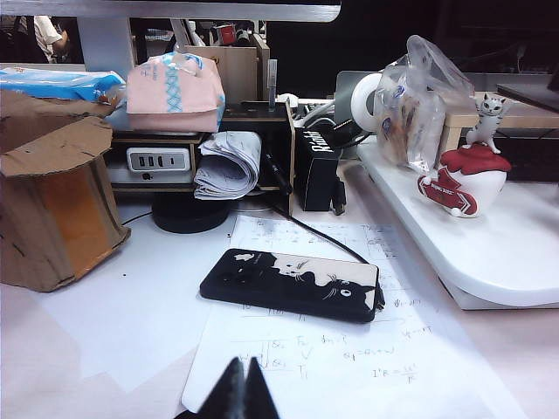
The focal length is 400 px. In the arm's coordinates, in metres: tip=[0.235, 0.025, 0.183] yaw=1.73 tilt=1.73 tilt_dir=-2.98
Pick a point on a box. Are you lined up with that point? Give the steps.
Box: at (52, 201)
Spot straight below the gripper: below the picture
Gap right in the picture ≈ -0.203 m
Gap up in the picture ≈ 0.257 m
Picture right, in the arm's axes = (cos(yaw), sin(yaw)) = (cos(1.73), sin(1.73)) = (-0.159, 0.987)
Picture up, in the arm's axes = (-sin(yaw), cos(yaw)) = (-0.987, -0.159)
Move = gap right * picture right + gap up * picture up = -0.203 * (-0.159, 0.987) + 0.257 * (-0.987, -0.159) = (-0.221, -0.241) m
Target = tip + move = (0.235, 0.025) + (-0.221, -0.241) = (0.014, -0.216) m
Length of the move = sqrt((-0.221)^2 + (-0.241)^2) = 0.327 m
Lined up (within 0.02 m)? 0.327 >= 0.02, so no
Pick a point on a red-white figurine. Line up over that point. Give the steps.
Red-white figurine: at (463, 179)
Spot straight below the gripper: below the picture
Gap right in the picture ≈ 0.179 m
Gap up in the picture ≈ 0.296 m
Picture right, in the arm's axes = (cos(yaw), sin(yaw)) = (cos(1.73), sin(1.73)) = (-0.159, 0.987)
Picture up, in the arm's axes = (-sin(yaw), cos(yaw)) = (-0.987, -0.159)
Move = gap right * picture right + gap up * picture up = 0.179 * (-0.159, 0.987) + 0.296 * (-0.987, -0.159) = (-0.321, 0.130) m
Target = tip + move = (0.235, 0.025) + (-0.321, 0.130) = (-0.086, 0.155) m
Length of the move = sqrt((-0.321)^2 + 0.130^2) = 0.346 m
Lined up before the move (within 0.02 m)? 0.346 >= 0.02, so no
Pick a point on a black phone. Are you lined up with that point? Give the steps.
Black phone: at (293, 283)
Spot straight below the gripper: below the picture
Gap right in the picture ≈ 0.017 m
Gap up in the picture ≈ 0.255 m
Picture right, in the arm's axes = (cos(yaw), sin(yaw)) = (cos(1.73), sin(1.73)) = (-0.159, 0.987)
Picture up, in the arm's axes = (-sin(yaw), cos(yaw)) = (-0.987, -0.159)
Move = gap right * picture right + gap up * picture up = 0.017 * (-0.159, 0.987) + 0.255 * (-0.987, -0.159) = (-0.254, -0.024) m
Target = tip + move = (0.235, 0.025) + (-0.254, -0.024) = (-0.019, 0.001) m
Length of the move = sqrt((-0.254)^2 + (-0.024)^2) = 0.255 m
Lined up (within 0.02 m)? 0.255 >= 0.02, so no
